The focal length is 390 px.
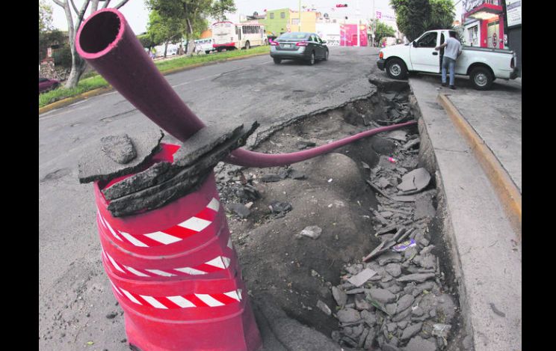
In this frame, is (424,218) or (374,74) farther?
(374,74)

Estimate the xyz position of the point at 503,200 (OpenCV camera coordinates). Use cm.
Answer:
(229, 25, 396)

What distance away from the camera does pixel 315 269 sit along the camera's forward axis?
360 centimetres

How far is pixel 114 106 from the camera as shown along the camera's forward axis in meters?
9.80

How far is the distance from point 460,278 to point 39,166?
6058 millimetres

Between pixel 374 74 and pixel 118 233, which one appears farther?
pixel 374 74

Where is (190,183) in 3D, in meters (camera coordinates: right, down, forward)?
(-0.43, 0.04, 1.92)

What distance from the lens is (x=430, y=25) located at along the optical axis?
20251 mm

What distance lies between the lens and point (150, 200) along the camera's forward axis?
1.86m

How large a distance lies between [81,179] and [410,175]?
4.71 metres

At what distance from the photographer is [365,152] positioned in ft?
21.8

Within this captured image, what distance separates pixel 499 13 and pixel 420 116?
11779 mm

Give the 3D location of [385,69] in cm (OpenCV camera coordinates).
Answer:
(345, -341, 1256)

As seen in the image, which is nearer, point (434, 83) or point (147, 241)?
point (147, 241)

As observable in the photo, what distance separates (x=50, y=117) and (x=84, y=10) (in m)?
5.24

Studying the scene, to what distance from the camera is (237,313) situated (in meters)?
2.24

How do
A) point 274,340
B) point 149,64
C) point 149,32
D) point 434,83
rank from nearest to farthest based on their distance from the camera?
point 149,64, point 274,340, point 434,83, point 149,32

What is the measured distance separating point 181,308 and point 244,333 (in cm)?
44

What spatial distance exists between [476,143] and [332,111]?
3152mm

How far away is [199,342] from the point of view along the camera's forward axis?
2239mm

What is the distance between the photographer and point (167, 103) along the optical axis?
1.76 m

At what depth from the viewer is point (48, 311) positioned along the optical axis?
307cm

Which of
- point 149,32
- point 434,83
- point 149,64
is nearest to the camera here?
point 149,64
